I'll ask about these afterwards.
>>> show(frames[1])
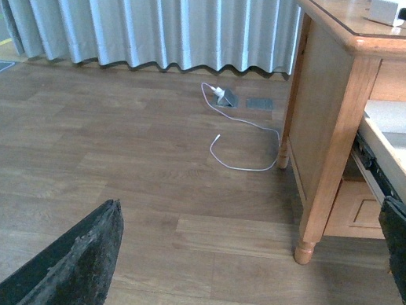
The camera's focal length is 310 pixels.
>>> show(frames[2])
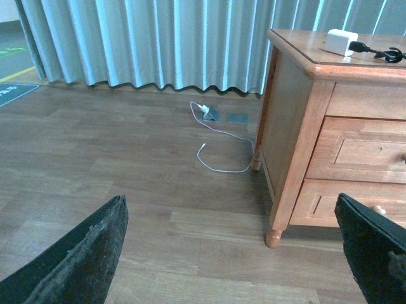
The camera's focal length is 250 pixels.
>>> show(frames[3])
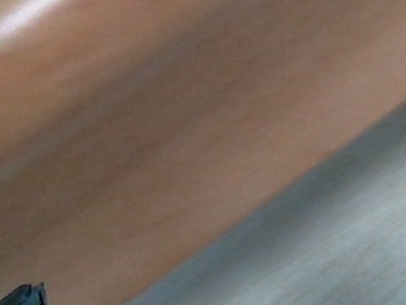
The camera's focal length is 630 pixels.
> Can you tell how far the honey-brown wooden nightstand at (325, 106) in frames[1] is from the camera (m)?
0.540
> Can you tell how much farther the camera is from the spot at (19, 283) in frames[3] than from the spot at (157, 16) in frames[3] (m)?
0.039
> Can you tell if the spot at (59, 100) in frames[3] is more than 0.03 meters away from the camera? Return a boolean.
True
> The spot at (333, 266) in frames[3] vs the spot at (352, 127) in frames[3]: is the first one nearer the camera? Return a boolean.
False
